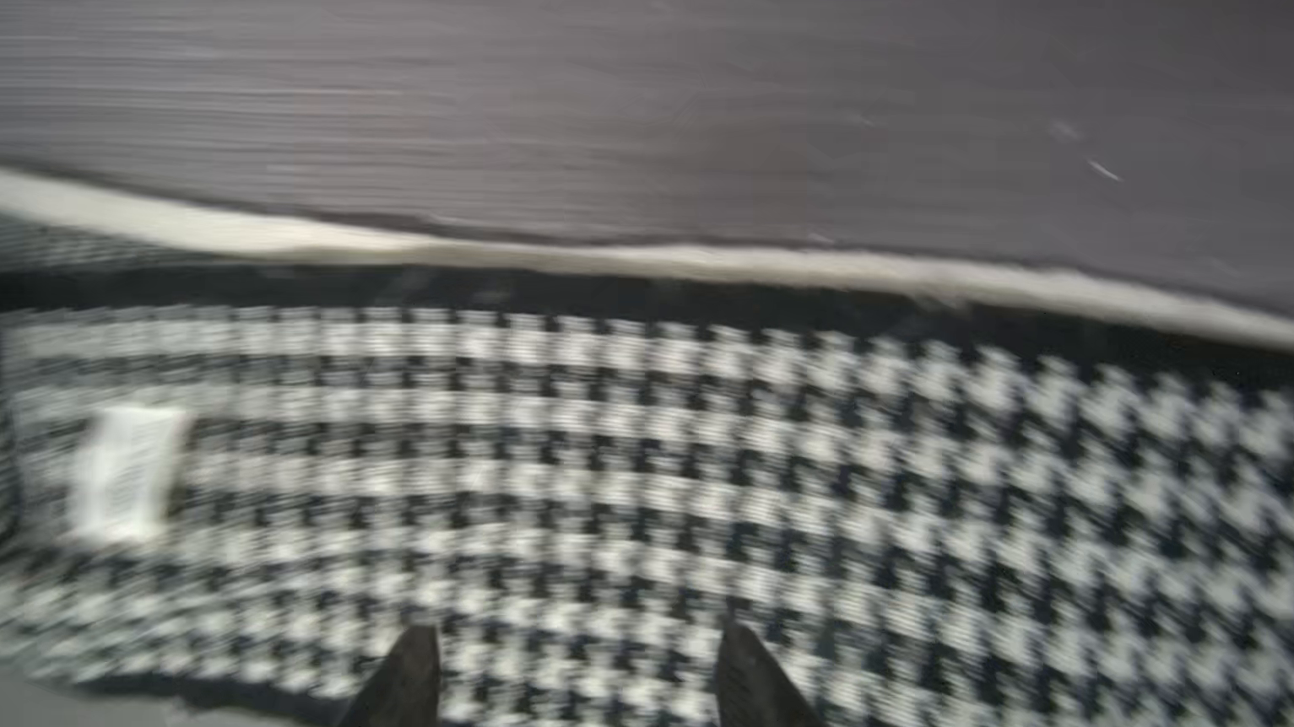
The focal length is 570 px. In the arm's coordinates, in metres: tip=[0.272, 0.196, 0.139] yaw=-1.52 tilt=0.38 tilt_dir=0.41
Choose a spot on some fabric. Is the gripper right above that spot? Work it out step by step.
Fabric: at (1065, 541)
Going straight down, the gripper lands at: (648, 430)
Gap right in the image ≈ 0.151 m
Gap up in the image ≈ -0.032 m
Image right, in the arm's axes = (cos(yaw), sin(yaw)) = (cos(-1.52), sin(-1.52)) = (0.051, -0.999)
Image up, in the arm's axes = (-sin(yaw), cos(yaw)) = (0.999, 0.051)
Move = gap right · image right + gap up · image up = 0.151 · (0.051, -0.999) + (-0.032) · (0.999, 0.051) = (-0.024, -0.152) m
New position = tip + move = (0.272, 0.196) + (-0.024, -0.152) = (0.248, 0.044) m
Distance to move = √((-0.024)² + (-0.152)²) = 0.154 m
Lined up (within 0.02 m)? 0.154 ≥ 0.02, so no
